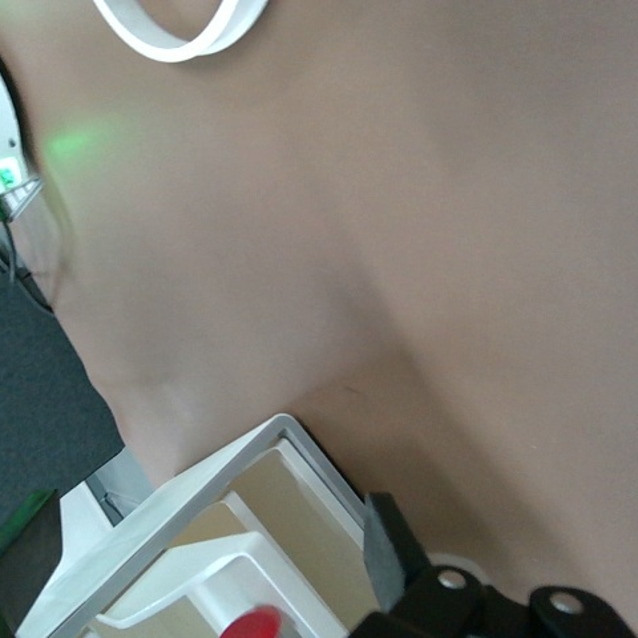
| gripper-frame up/down to the white curved clip | 8 inches up |
| jaw tips to the white curved clip forward along the gripper's pointing direction | 5 inches |
